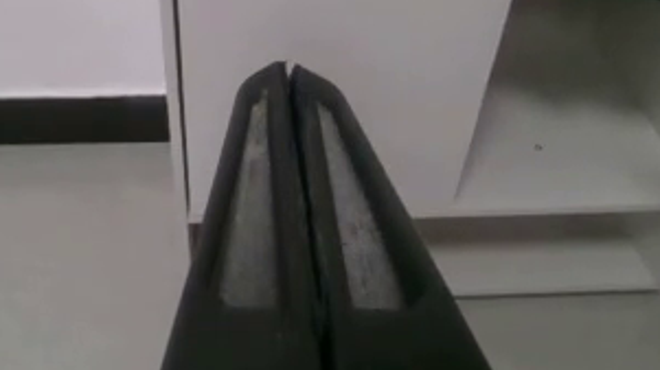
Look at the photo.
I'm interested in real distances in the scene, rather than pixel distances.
The segment joining the spot at <141, 33> and the spot at <119, 55> has a length of 1.5 inches.
The picture puts the spot at <520, 338> at a depth of 28.8 inches.
From where the picture was taken, the spot at <119, 55> is about 29.3 inches away.
The distance from the camera to the spot at <509, 174> is 26.9 inches.
